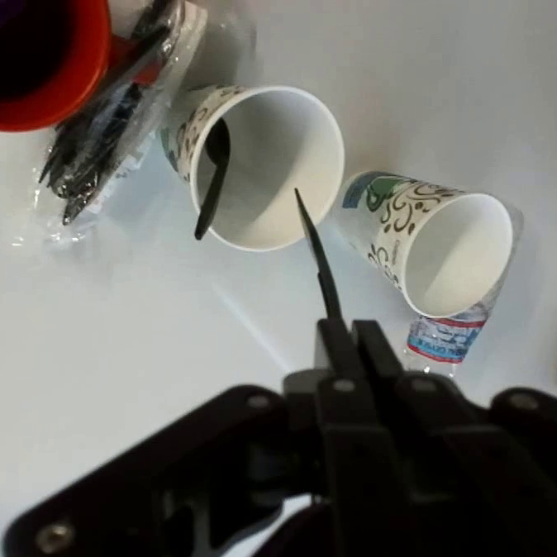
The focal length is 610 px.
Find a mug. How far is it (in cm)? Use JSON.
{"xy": [419, 216], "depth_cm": 38.3}
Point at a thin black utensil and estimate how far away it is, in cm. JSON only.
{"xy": [221, 149], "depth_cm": 37.5}
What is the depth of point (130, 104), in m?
0.365
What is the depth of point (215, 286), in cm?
46.7
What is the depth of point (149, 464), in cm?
10.1
